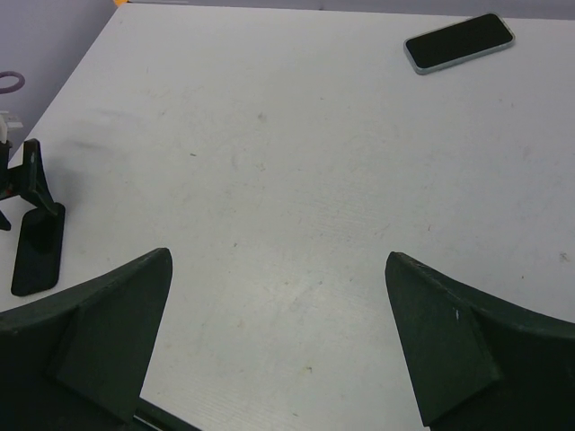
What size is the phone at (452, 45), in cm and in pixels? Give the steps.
Physical span ≈ 15.4 cm
Endpoints: (410, 59), (508, 27)
Span in the image = √((508 - 410)² + (59 - 27)²) = 103 px
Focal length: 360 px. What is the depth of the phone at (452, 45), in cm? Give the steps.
Distance = focal length × physical span / span in the image = 360 × 15.4 / 103 = 53.8 cm
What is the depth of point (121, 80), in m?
0.70
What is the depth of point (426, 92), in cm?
52.7
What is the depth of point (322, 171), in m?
0.51
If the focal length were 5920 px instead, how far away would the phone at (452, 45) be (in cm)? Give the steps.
Distance = focal length × physical span / span in the image = 5920 × 15.4 / 103 = 885.1 cm
